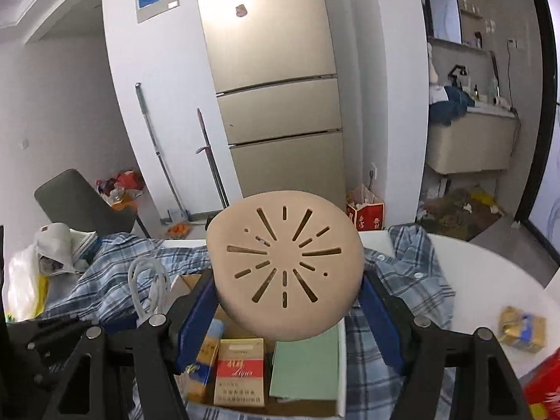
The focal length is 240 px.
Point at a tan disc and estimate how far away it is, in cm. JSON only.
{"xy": [286, 253], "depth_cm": 11.3}
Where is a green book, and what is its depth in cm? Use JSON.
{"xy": [304, 365], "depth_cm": 21.5}
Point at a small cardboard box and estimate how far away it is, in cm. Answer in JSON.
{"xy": [364, 208], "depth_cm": 130.8}
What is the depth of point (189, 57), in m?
1.198
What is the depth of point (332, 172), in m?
1.122
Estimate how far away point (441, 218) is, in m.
1.453
